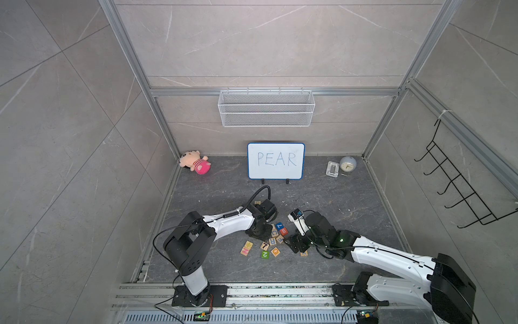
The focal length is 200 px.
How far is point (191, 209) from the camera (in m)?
0.994
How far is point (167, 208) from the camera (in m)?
1.013
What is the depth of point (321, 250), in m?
0.868
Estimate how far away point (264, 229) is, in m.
0.789
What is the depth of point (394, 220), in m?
1.014
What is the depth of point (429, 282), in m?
0.428
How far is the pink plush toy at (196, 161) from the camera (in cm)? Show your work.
Opposite edges: (182, 154), (210, 168)
True size: about 17.3 cm
Size in pixels = sqrt((210 - 182)^2 + (168 - 154)^2) = 31 px
Distance from the camera = focal length * true size / size in pixels = 200 * 17.3 / 31 = 111.6 cm
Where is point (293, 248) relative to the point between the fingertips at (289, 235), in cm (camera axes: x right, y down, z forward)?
0.4, 1.5, -9.3
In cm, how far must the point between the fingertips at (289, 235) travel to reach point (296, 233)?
9.8
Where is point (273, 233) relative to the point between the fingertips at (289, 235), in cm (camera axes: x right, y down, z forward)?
-5.9, 2.0, 9.1
